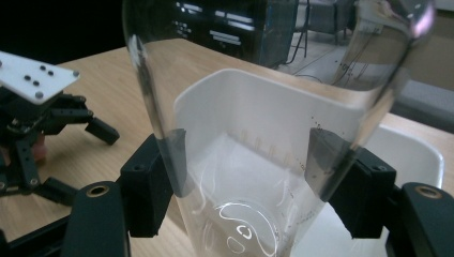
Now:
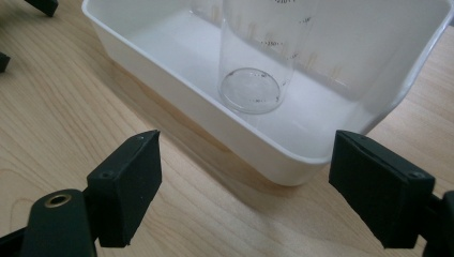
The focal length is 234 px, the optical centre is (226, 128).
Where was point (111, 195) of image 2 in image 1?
on the gripper
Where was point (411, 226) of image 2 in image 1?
on the gripper
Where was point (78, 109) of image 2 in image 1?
[144, 240]
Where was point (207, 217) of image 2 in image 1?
out of view
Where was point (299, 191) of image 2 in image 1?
out of view
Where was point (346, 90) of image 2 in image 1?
hidden
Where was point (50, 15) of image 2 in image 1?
[111, 144]
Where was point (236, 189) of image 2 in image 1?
out of view
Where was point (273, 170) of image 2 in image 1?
out of view
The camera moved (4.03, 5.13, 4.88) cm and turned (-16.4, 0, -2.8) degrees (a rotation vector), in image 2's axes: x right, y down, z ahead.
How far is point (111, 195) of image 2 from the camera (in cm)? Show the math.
In image 1: it moves with the camera, so can't triangulate
Depth: about 6.2 cm
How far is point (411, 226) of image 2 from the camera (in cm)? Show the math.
In image 1: it moves with the camera, so can't triangulate
Depth: about 6.5 cm
